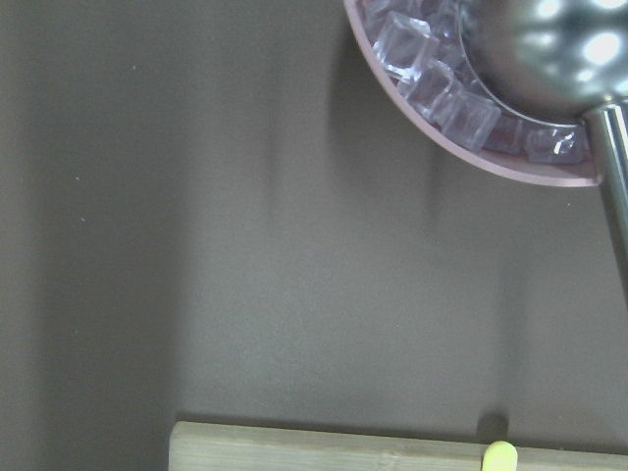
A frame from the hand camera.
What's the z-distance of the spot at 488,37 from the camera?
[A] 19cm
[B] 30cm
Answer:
[A]
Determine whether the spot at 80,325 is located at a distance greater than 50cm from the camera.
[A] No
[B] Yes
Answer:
[A]
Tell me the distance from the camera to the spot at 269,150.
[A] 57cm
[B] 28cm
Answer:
[B]
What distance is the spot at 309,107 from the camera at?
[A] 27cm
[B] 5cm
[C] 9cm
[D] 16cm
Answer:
[A]
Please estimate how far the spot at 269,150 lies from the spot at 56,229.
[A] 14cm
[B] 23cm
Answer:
[A]
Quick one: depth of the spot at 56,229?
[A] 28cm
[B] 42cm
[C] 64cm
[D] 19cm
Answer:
[A]
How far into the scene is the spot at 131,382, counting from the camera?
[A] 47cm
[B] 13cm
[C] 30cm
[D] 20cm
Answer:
[C]
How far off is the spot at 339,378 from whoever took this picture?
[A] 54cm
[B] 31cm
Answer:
[B]
